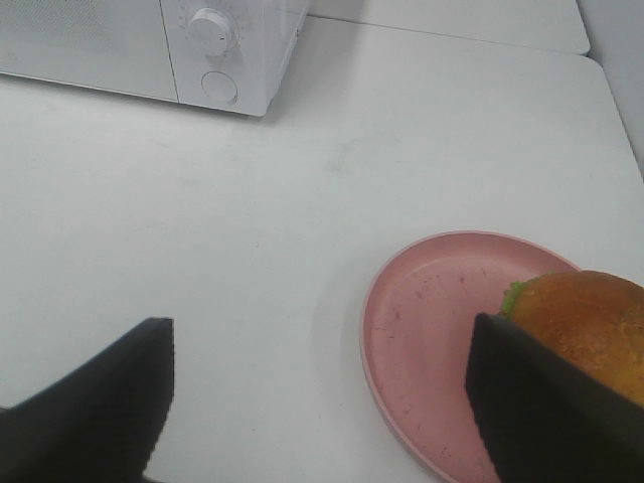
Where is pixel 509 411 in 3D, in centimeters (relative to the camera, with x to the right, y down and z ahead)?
(3.7, 3.7, 10.0)

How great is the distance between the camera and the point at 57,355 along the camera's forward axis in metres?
0.363

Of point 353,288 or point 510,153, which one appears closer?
point 353,288

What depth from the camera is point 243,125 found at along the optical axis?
535 mm

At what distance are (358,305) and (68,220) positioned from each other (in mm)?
262

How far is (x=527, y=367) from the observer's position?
93 millimetres

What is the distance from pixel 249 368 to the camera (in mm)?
366

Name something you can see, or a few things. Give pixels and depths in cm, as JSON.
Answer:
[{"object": "pink plate", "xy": [428, 333], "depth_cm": 38.6}, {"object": "burger", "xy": [589, 326], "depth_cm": 28.1}]

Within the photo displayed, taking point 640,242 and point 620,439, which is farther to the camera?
point 640,242

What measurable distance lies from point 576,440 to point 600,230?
45.2 centimetres

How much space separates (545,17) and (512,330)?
0.742 meters

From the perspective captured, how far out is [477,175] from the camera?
0.508 metres

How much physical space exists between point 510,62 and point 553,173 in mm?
198

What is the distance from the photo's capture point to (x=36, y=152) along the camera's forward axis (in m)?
0.492

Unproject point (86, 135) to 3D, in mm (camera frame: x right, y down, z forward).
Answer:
(-237, -87, 510)

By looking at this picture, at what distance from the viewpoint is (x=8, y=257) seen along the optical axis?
0.414m

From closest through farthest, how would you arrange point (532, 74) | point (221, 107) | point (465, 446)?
1. point (465, 446)
2. point (221, 107)
3. point (532, 74)

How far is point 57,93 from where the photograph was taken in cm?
54.9
